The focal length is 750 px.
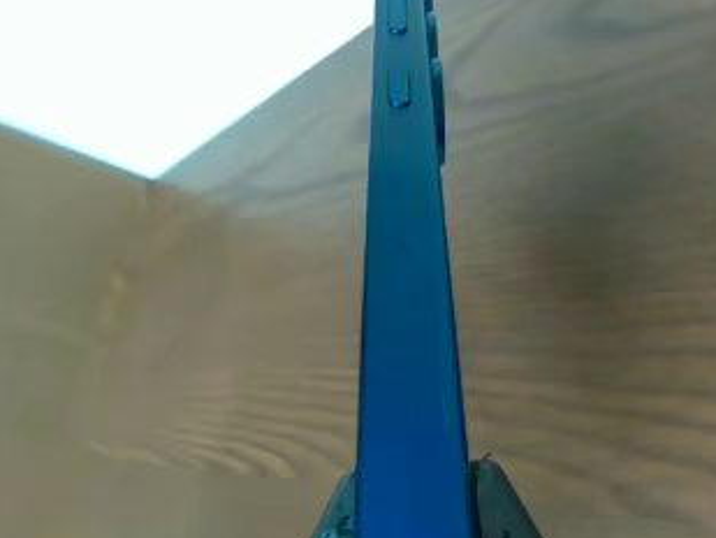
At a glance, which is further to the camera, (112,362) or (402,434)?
(112,362)

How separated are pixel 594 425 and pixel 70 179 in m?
0.806

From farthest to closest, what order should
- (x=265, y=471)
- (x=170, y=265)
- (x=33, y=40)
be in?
(x=170, y=265) > (x=33, y=40) > (x=265, y=471)

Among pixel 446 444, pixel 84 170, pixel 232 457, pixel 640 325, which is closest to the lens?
pixel 446 444

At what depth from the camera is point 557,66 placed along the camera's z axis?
39.7cm

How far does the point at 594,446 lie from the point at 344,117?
0.365m

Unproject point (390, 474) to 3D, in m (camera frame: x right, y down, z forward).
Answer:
(0.003, 0.019, 0.071)

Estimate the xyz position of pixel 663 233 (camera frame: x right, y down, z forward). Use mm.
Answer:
(129, -15, 308)

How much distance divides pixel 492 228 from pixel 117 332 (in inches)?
24.92

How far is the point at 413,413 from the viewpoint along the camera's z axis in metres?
0.075

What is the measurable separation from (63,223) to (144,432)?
0.332 metres

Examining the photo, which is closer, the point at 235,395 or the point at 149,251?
the point at 235,395

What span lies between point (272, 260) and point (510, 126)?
265 mm

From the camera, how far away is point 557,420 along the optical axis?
0.324 m

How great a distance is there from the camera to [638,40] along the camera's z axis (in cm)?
35.4

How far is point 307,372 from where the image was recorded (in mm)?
515

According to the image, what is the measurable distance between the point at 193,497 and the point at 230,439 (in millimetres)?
63

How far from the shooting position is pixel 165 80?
29.47 inches

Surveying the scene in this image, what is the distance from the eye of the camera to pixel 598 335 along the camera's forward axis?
320 millimetres

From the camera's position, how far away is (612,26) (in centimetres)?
37.2

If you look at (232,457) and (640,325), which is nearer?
(640,325)

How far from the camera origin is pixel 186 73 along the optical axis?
2.394 ft

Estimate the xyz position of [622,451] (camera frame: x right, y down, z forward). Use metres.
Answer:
(0.105, 0.072, 0.292)
